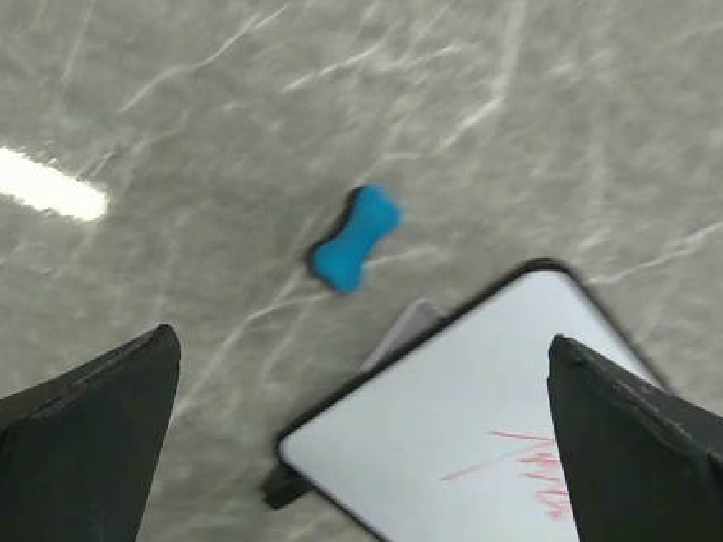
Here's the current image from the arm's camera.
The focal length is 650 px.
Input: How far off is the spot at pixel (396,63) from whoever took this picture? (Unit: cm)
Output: Around 46.3 cm.
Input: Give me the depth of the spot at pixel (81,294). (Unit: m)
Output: Around 0.368 m.
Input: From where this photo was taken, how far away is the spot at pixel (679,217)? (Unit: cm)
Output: Around 59.9 cm.
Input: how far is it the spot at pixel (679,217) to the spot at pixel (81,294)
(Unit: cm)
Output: Around 52.0 cm.
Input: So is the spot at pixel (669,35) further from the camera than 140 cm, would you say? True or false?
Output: False.
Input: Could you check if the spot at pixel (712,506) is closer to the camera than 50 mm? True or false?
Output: False.
